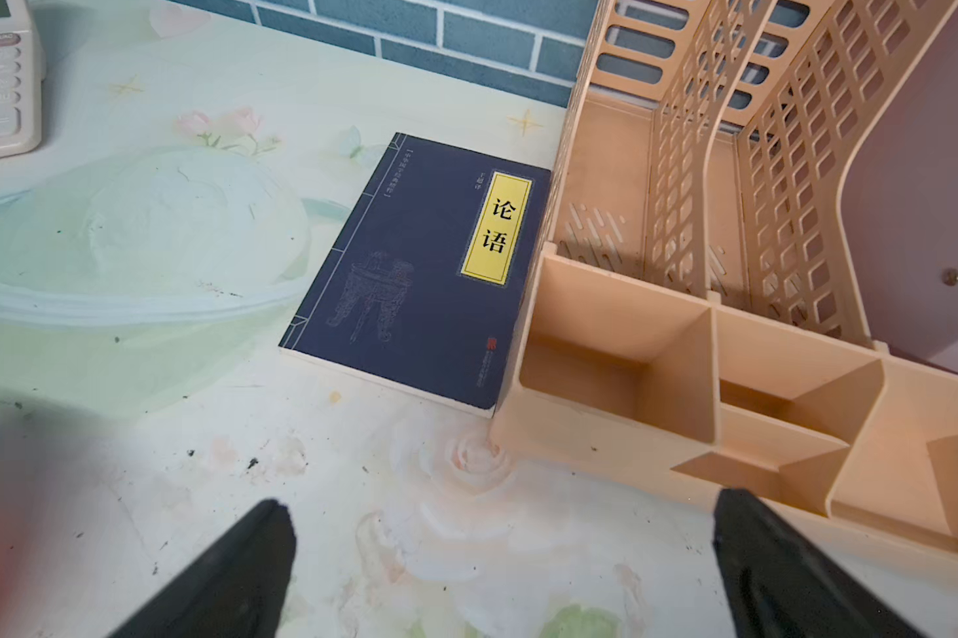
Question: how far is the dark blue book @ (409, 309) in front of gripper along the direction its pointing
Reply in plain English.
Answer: The forward distance from the fingertips along the tool axis to the dark blue book @ (409, 309) is 7.0 inches.

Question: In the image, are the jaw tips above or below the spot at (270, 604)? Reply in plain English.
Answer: In the image, the jaw tips are above the spot at (270, 604).

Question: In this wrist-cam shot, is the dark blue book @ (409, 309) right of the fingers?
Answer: No

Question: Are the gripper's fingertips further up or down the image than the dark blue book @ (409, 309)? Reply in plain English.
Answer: In the image, the gripper's fingertips appear further down.

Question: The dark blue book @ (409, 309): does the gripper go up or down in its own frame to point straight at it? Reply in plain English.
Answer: To aim directly at the dark blue book @ (409, 309), the end effector must shift, in its own frame, down.

